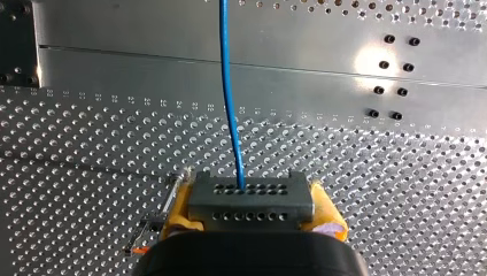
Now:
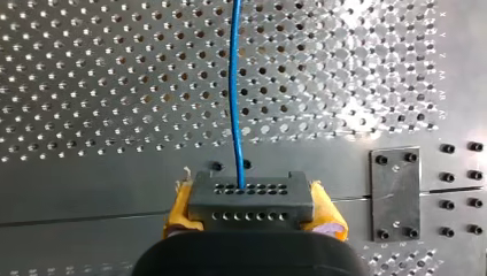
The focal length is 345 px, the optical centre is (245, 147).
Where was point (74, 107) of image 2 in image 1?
out of view
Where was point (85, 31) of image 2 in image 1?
out of view
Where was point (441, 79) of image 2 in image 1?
out of view
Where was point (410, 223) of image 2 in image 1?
out of view
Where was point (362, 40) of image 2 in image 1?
out of view
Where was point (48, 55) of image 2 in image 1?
out of view
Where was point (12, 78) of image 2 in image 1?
out of view
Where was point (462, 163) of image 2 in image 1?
out of view
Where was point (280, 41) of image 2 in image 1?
out of view
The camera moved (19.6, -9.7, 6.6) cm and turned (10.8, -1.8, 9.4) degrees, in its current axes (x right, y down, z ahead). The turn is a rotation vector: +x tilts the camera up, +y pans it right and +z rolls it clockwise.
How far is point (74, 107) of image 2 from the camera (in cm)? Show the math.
In image 1: out of view, so can't triangulate
Depth by eye ≈ 35.2 cm
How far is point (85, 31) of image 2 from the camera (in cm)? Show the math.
In image 1: out of view, so can't triangulate
Depth by eye ≈ 34.3 cm
